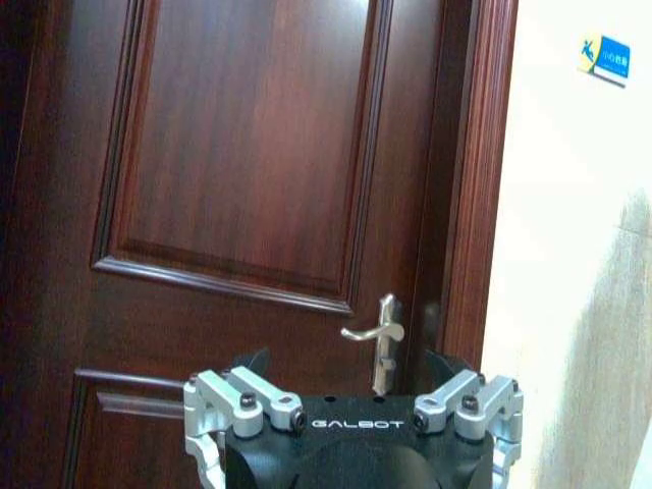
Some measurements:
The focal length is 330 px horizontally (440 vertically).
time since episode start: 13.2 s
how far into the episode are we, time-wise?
We're 13.2 s into the episode.
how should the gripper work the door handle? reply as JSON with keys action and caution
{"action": "hook or grip the free end of the lever and press it down gently", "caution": "ease off if it resists, it may be locked"}
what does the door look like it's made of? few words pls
dark reddish-brown wood
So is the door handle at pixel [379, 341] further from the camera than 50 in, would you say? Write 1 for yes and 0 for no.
0
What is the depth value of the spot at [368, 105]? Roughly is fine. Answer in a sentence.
I'd say 25 in.
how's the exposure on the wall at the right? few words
very bright, partly washed out
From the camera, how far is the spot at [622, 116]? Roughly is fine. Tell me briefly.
Depth: 25 in.
